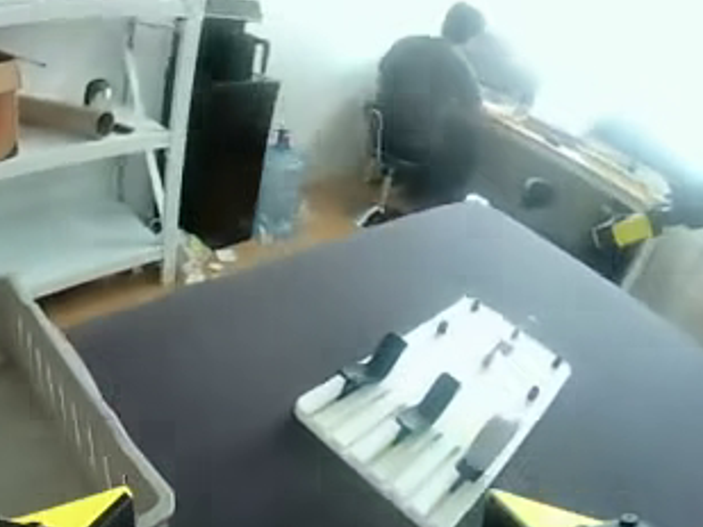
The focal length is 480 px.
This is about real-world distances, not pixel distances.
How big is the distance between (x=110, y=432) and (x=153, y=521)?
0.182 feet

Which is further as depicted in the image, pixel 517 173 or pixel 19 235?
pixel 517 173

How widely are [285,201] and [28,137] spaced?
3.690 feet

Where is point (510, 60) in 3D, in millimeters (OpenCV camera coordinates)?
(929, -1189, 2493)

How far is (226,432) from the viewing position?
32.4cm

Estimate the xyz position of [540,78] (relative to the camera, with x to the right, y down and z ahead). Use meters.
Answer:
(1.078, -1.069, 2.434)

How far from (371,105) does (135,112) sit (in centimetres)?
117.1

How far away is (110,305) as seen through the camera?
1.459 meters

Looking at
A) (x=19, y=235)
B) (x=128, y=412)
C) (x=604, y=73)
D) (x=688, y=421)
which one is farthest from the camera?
(x=604, y=73)

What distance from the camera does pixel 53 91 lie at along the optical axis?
1.393 m

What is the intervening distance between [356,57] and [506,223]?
1.918 m

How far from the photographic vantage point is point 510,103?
8.413 feet

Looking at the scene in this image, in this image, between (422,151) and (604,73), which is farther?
(604,73)

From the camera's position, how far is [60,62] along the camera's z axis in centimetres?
135.9

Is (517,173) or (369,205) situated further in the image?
(369,205)

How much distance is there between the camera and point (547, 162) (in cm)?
221.0

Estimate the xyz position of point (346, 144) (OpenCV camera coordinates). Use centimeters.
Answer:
(-1.9, -71.4, 280.0)

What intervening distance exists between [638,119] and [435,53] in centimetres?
108.9

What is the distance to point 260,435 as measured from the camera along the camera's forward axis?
33.0 centimetres

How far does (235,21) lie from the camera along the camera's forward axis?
160.0cm

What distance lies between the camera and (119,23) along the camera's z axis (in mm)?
1456

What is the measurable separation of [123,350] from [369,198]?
248.1 cm

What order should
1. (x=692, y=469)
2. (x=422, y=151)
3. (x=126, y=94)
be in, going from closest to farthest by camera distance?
(x=692, y=469) → (x=126, y=94) → (x=422, y=151)
